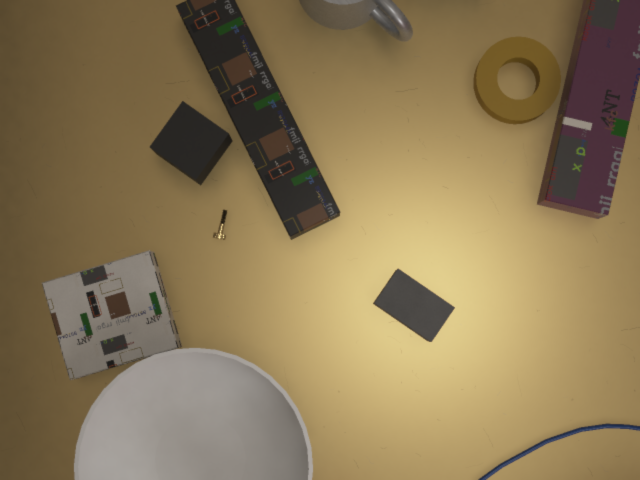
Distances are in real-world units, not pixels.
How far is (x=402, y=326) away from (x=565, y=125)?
0.630 ft

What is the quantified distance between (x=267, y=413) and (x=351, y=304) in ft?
0.34

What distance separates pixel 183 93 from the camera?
3.335ft

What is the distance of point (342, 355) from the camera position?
3.295 ft

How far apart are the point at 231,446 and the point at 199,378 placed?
5.8cm

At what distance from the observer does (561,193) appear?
97.4 centimetres

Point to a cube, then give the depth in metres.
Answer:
[191, 143], 0.972 metres

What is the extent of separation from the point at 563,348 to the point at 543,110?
0.18 metres

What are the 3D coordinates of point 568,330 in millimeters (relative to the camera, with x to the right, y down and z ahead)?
(187, 68, 1006)

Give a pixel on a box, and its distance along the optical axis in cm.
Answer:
(259, 114), 97.6 cm

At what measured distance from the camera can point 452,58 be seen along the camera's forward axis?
1018mm

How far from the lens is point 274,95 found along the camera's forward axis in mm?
976

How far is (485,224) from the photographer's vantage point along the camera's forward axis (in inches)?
39.78

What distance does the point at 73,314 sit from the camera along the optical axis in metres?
0.98

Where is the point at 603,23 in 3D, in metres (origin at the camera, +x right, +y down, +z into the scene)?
(0.209, -0.159, 0.981)

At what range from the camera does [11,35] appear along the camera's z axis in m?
1.02
